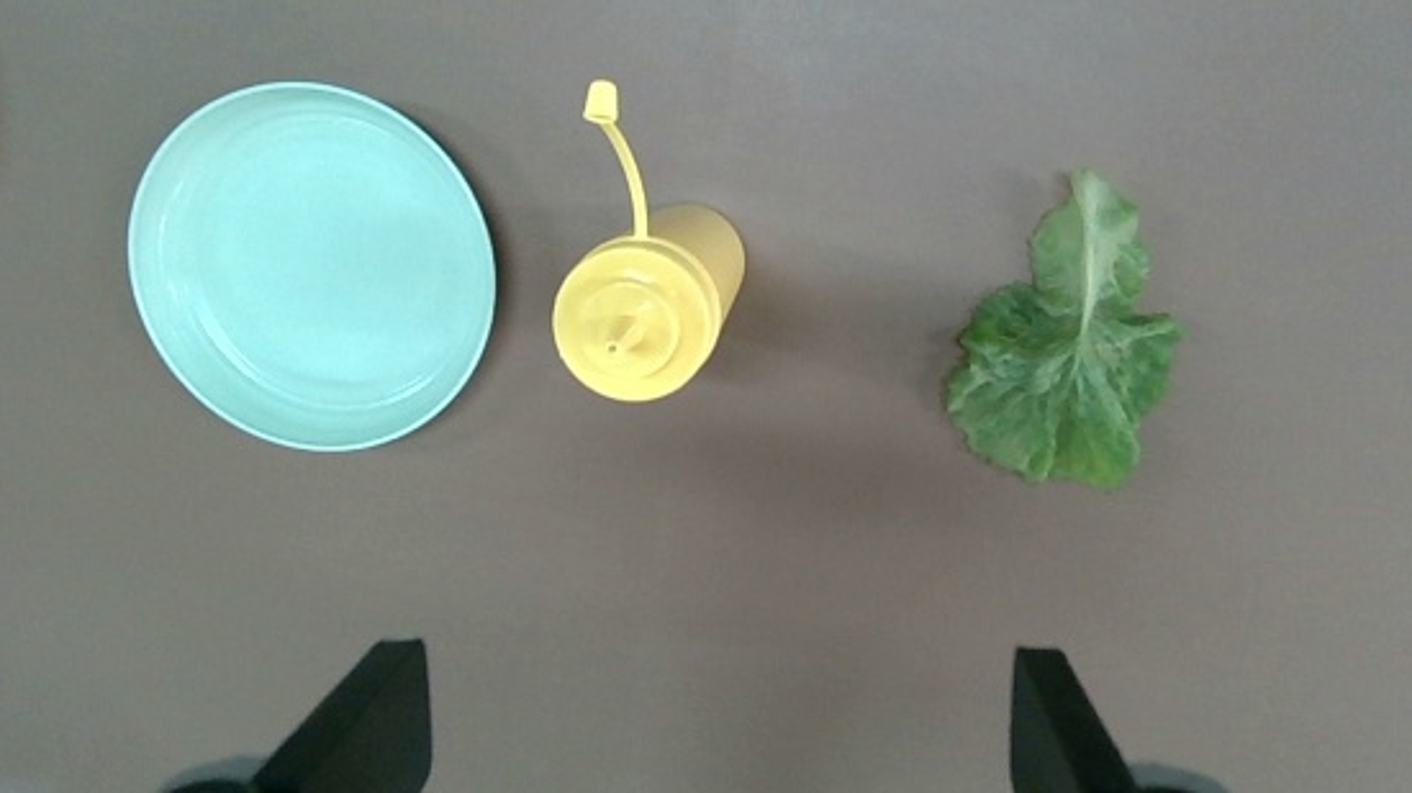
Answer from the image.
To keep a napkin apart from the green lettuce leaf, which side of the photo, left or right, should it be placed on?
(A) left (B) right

A

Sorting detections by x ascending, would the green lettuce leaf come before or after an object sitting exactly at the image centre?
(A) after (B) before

A

